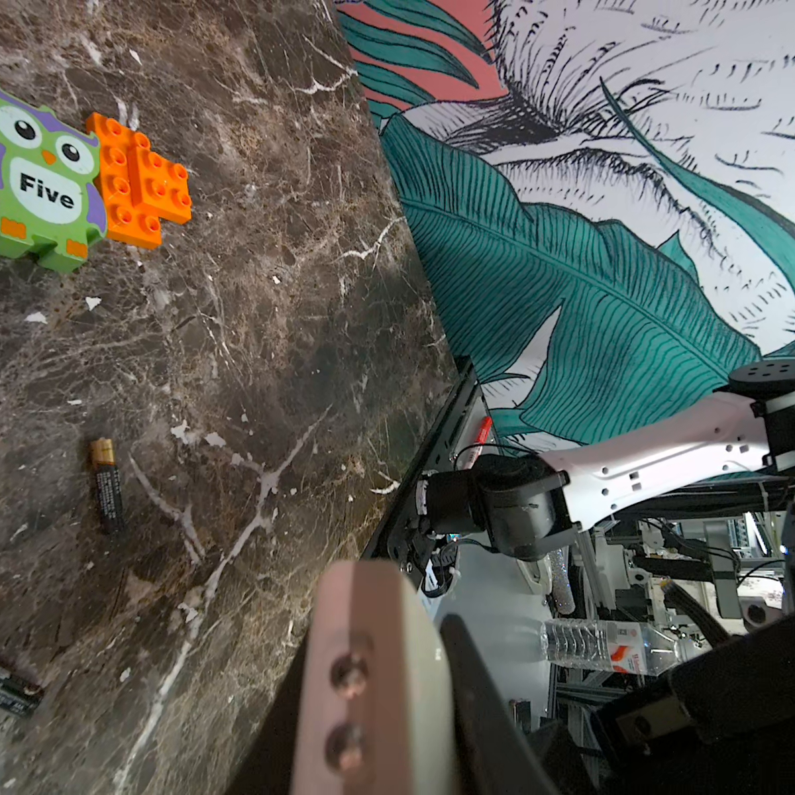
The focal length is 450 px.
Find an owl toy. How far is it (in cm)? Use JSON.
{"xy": [29, 169], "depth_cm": 20.2}
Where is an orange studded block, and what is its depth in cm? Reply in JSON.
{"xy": [140, 183], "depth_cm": 25.0}
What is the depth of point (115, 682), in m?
0.211
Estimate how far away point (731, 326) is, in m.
0.587
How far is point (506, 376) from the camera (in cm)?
73.4
